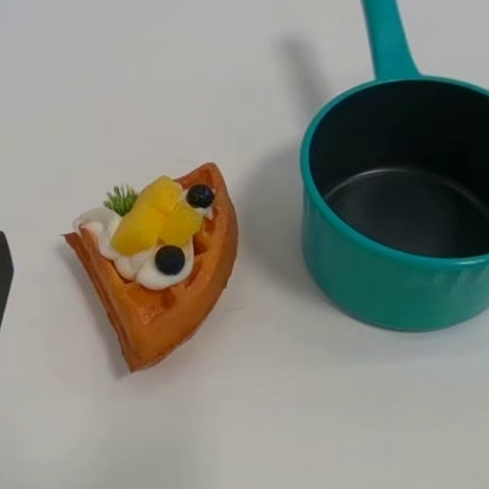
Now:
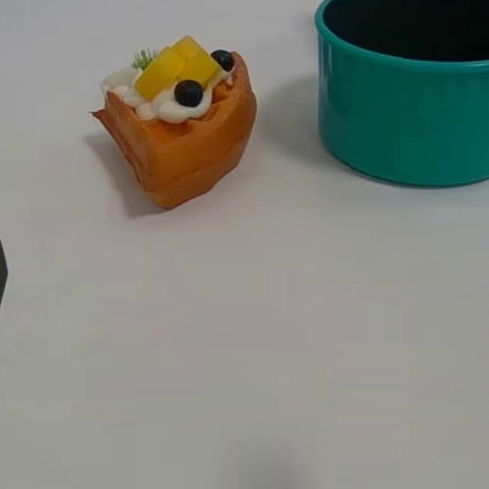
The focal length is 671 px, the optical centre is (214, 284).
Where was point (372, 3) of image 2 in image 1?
[361, 112]
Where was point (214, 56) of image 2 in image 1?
[191, 198]
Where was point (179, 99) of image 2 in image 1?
[160, 267]
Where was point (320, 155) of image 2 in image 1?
[305, 283]
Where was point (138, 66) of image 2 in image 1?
[113, 209]
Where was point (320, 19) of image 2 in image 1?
[306, 169]
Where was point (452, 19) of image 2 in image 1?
[442, 125]
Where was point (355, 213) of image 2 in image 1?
[339, 369]
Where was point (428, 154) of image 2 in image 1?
[412, 314]
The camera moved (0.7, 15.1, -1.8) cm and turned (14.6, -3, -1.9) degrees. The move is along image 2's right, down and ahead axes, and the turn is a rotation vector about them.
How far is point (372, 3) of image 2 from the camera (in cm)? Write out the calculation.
In image 1: (361, 112)
Lens distortion: small
With the camera's turn undone = (361, 112) rotated by (-14.6, 3, 1.9) degrees = (396, 291)
Shift in y = 291 − 3 = 288 px
Pixels from centre = 291 − 284 = 7 px
Depth = (focal length × move down − pixels from centre × move ahead) ÷ shift = (671 × 15.1 − 7 × (-1.8)) ÷ 288 = (10132.1 − (-12.6)) ÷ 288 = 10144.7 ÷ 288 = 35.2 cm
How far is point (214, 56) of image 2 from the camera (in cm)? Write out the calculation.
In image 1: (191, 198)
Lens distortion: small
With the camera's turn undone = (191, 198) rotated by (-14.6, 3, 1.9) degrees = (226, 370)
Shift in y = 370 − 56 = 314 px
Pixels from centre = 370 − 284 = 86 px
Depth = (focal length × move down − pixels from centre × move ahead) ÷ shift = (671 × 15.1 − 86 × (-1.8)) ÷ 314 = (10132.1 − (-154.8)) ÷ 314 = 10286.9 ÷ 314 = 32.8 cm
